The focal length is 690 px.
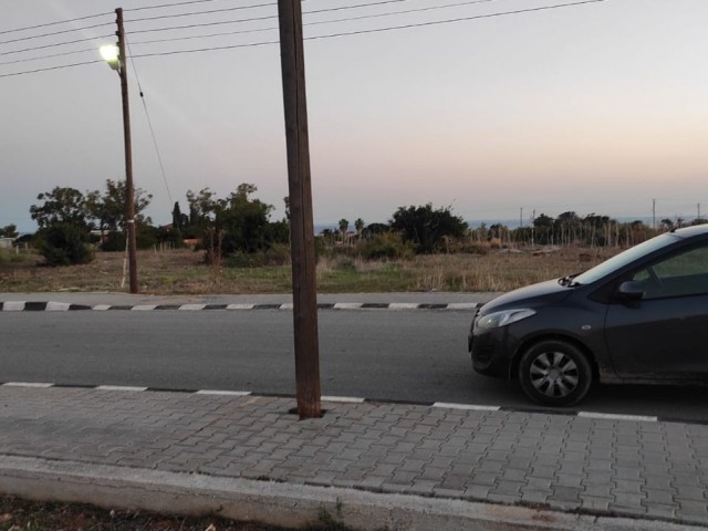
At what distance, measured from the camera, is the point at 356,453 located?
4.52 metres

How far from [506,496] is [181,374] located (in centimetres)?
521

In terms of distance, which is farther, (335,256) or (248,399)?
(335,256)

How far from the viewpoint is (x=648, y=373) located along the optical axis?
5.72m

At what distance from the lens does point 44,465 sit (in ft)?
14.6

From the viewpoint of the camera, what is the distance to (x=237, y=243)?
31.7m

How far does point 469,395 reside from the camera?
6578 mm

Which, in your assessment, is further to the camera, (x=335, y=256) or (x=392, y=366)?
(x=335, y=256)

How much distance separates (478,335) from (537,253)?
24.6 metres

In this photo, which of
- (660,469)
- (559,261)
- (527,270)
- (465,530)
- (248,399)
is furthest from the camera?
(559,261)

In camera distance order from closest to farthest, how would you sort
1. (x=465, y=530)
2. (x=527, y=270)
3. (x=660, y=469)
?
(x=465, y=530) → (x=660, y=469) → (x=527, y=270)

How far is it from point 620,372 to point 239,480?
11.2 ft

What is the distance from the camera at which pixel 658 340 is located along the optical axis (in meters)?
5.66

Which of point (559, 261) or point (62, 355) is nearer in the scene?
point (62, 355)

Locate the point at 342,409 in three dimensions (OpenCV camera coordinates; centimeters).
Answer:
(-10, 119, 567)

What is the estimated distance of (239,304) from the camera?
14133 mm

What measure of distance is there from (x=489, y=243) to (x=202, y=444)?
107 feet

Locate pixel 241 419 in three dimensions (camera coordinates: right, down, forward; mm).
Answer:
(-889, 1222, 5465)

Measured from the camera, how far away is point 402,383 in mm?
7273

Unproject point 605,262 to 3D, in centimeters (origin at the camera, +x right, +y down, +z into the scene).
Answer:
(242, -3, 664)

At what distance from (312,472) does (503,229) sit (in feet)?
122

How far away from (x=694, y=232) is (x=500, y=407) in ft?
7.41

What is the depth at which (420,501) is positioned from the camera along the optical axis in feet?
12.0
